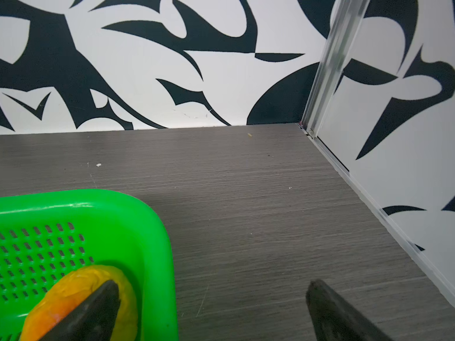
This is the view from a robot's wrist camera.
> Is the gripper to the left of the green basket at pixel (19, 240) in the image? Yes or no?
no
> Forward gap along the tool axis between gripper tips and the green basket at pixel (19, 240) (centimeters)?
~4.6 centimeters
